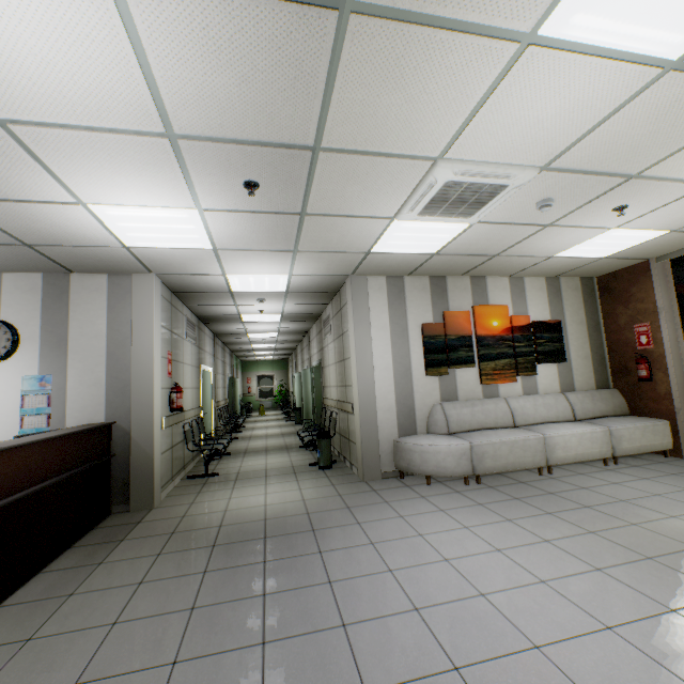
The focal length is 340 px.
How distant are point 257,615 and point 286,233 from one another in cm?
352

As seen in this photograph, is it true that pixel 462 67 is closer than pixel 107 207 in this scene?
Yes

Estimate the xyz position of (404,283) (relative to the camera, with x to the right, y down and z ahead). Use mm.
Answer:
(1075, -1002, 5883)

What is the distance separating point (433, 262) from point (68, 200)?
4446mm

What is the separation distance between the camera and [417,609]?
7.52 ft

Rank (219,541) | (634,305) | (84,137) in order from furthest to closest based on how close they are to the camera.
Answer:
(634,305)
(219,541)
(84,137)

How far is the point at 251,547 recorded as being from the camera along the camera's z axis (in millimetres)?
3328

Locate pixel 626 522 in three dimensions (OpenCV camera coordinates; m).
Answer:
(2.81, 1.78, 3.38)

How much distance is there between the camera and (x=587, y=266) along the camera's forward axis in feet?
19.7

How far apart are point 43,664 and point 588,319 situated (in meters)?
8.32

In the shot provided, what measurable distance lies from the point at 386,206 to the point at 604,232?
10.6 ft

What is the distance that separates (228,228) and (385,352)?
308 cm

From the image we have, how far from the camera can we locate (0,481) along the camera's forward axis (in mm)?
2713

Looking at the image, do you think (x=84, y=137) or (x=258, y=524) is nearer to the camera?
(x=84, y=137)

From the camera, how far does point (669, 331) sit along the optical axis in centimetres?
561

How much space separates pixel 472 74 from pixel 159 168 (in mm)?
2306

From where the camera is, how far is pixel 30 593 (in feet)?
9.09

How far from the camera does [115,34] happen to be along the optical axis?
1669 millimetres

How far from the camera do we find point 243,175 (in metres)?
2.84

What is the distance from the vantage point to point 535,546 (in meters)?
3.02

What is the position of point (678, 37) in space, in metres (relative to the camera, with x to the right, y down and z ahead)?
(1.83, -1.66, 1.87)

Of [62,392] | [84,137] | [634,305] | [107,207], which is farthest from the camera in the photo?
[634,305]
